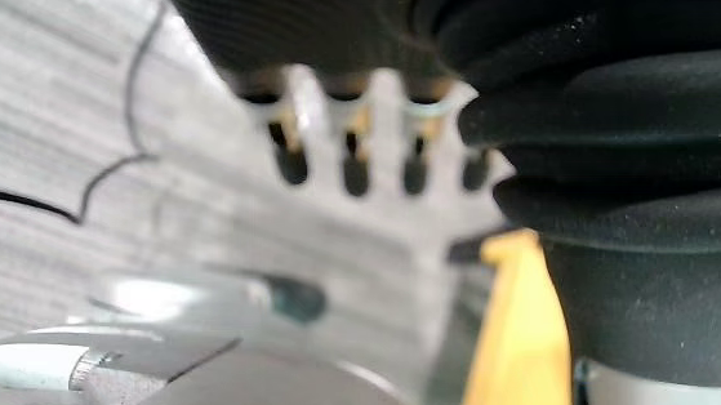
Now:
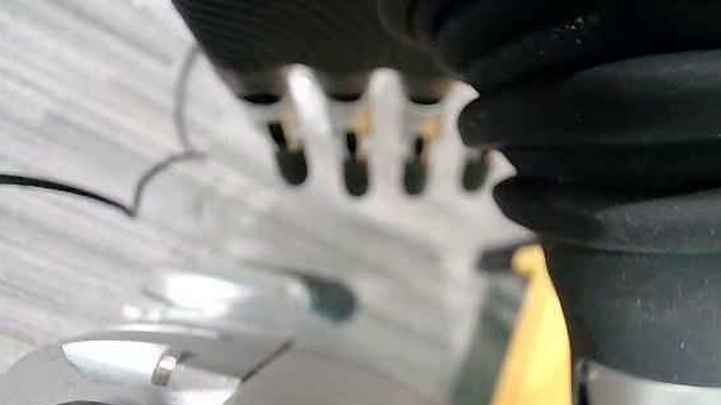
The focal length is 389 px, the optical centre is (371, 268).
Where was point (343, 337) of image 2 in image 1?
[310, 336]
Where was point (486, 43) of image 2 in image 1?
on the gripper
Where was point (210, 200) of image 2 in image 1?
[169, 204]
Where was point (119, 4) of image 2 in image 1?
[58, 1]
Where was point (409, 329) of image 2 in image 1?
[381, 326]
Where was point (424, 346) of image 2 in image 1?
[397, 342]
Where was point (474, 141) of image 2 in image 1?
on the gripper
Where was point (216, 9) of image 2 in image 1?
on the gripper
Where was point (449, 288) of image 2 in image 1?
[419, 282]
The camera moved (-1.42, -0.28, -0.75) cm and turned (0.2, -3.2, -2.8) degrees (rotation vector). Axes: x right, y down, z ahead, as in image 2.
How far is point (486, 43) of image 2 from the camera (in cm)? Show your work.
Match in image 1: it moves with the camera, so can't triangulate
Estimated depth ≈ 6.6 cm
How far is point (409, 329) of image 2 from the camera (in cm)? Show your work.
Match in image 1: (381, 326)
Lens distortion: small
Without the rotation = (381, 326) rotated by (-0.2, 3.2, 2.8) degrees = (400, 329)
Parallax in x = 400 − 409 = -9 px, too small to triangulate
Estimated depth ≈ 59.1 cm
